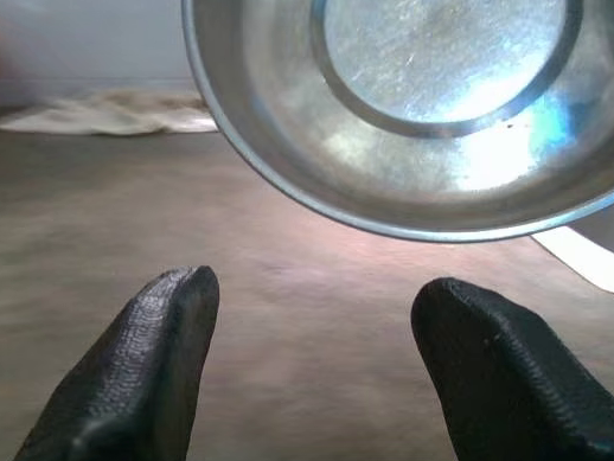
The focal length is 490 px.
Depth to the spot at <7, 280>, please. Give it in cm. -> 19.9 centimeters
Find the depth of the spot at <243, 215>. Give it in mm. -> 274 millimeters
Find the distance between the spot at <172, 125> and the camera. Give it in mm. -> 501 millimeters
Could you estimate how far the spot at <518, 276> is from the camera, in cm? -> 20.4 centimeters
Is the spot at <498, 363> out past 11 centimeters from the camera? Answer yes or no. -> No
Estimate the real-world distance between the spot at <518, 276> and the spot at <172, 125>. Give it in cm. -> 39.7 centimeters
